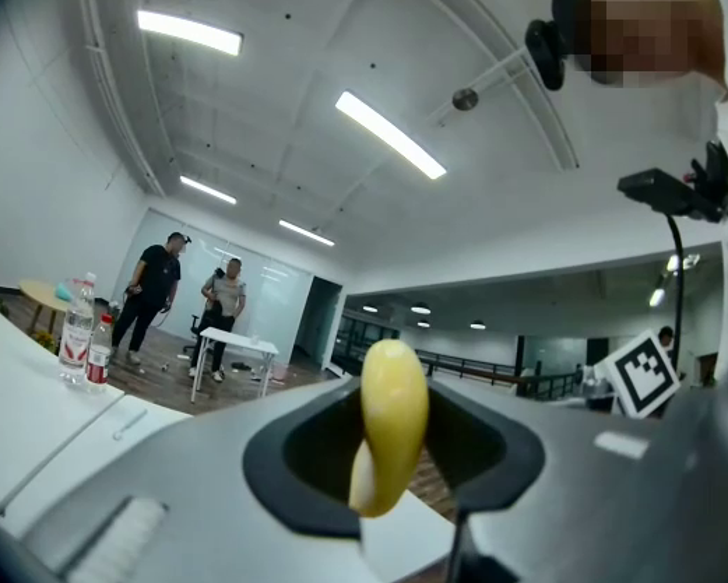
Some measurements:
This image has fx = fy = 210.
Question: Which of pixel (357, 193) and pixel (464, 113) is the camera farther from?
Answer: Pixel (357, 193) is deeper.

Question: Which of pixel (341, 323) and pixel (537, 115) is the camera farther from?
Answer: Pixel (341, 323) is deeper.

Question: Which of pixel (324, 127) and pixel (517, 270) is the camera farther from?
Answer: Pixel (324, 127) is deeper.

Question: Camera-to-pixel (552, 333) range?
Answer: It's 4.68 meters away.

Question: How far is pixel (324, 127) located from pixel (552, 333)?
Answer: About 7.35 meters, straight-line.

